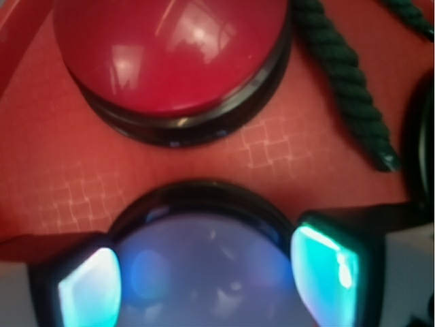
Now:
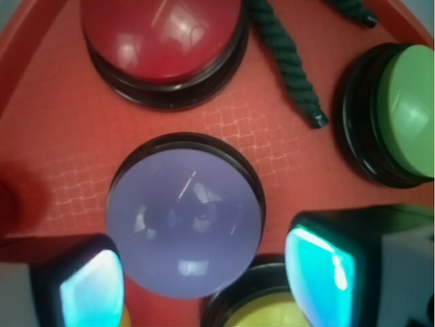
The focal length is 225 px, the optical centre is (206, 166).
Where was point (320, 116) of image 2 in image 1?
[391, 157]
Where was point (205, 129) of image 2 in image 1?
[228, 172]
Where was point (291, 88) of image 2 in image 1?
[353, 117]
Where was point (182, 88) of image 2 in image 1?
[195, 124]
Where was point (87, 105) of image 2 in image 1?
[73, 139]
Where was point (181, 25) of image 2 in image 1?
[197, 31]
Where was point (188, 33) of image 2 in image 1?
[207, 41]
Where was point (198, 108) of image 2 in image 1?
[218, 144]
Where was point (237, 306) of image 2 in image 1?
out of view
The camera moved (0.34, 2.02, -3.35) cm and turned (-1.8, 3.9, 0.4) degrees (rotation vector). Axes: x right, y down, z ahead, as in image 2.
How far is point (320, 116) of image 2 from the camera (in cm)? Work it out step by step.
In image 1: (391, 157)
Lens distortion: too large to triangulate
Depth: about 11.7 cm
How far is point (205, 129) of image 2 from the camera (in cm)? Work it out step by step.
In image 1: (228, 172)
Lens distortion: small
Corrected for the turn = (228, 172) rotated by (1.8, -3.9, -0.4) degrees = (213, 165)
Shift in y = 165 - 129 = 36 px
Pixels from centre = 165 - 166 = -1 px
Depth = (focal length * move down - pixels from centre * move ahead) / shift = (225 * 2.02 - (-1) * (-3.35)) / 36 = (454.5 - 3.35) / 36 = 451.15 / 36 = 12.5 cm
